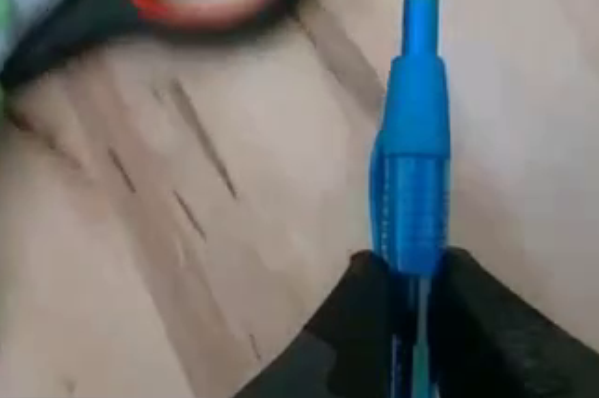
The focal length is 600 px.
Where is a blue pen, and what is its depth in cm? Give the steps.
Location: (410, 157)
Opposite edges: (372, 242), (445, 242)
Span in pixels = 445 - 372 = 73 px
Real span ~ 1.2 cm
Depth = focal length * real span / span in pixels = 600 * 1.2 / 73 = 9.9 cm
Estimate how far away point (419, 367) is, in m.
0.10
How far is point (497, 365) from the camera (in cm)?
7.0
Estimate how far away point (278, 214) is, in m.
0.15
